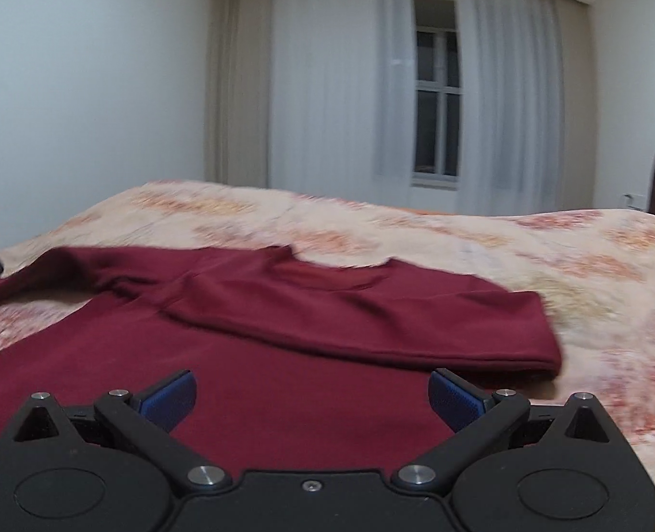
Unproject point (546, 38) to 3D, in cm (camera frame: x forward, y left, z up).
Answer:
(213.1, -184.2, 192.6)

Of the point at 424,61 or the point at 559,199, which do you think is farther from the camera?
the point at 424,61

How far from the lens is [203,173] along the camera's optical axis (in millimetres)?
2825

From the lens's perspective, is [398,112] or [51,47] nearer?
[51,47]

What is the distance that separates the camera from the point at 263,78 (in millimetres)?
2630

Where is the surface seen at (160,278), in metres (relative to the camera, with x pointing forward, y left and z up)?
(0.399, 0.200, -0.014)

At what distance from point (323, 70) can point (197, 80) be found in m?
1.014

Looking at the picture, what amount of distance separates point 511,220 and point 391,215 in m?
0.356

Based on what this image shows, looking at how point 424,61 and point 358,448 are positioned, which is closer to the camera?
point 358,448

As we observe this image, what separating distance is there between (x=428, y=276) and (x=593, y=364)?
0.758ft

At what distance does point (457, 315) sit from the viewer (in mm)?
339

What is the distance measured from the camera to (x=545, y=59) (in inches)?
86.51

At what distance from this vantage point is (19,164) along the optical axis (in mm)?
1119

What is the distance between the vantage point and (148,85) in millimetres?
1949

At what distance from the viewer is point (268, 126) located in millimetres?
2783

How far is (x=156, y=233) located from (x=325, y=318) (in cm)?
39.2

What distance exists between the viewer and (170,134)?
2305mm
